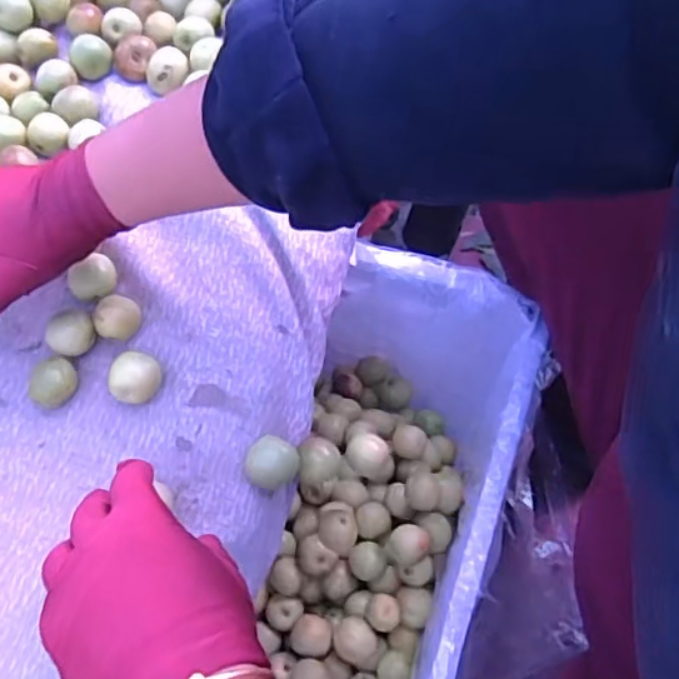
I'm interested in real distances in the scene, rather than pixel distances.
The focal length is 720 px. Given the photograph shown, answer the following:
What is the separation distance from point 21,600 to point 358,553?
0.906 feet

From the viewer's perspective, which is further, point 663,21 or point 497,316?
point 497,316

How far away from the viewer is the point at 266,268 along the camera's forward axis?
46.1 centimetres

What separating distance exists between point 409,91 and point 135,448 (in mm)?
261

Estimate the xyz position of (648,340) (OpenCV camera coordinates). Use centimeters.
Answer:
(11.1, 0.0, 26.5)

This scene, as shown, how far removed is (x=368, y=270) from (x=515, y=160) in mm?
318

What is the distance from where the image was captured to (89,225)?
373 millimetres

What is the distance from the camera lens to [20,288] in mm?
386

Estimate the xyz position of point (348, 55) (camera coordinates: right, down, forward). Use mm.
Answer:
(3, -116, 293)

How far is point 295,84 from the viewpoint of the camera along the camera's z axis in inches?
11.69

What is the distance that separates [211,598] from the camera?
0.919 feet

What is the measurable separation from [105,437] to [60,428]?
0.095 feet

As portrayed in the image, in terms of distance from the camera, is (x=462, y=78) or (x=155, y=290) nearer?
(x=462, y=78)

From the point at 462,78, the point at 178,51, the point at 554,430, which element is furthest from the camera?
the point at 554,430

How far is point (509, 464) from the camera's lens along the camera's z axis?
538 mm

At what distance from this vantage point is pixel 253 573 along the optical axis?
41.3cm

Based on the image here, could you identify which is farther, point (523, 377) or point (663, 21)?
point (523, 377)

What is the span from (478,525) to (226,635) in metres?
0.284

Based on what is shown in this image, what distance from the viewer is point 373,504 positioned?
0.591 m

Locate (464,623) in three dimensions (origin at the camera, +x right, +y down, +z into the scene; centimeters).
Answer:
(8.2, 18.8, 48.1)

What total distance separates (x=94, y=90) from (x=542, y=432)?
48.2cm

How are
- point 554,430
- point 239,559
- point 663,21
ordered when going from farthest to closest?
point 554,430 > point 239,559 > point 663,21

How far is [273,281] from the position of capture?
0.460 meters
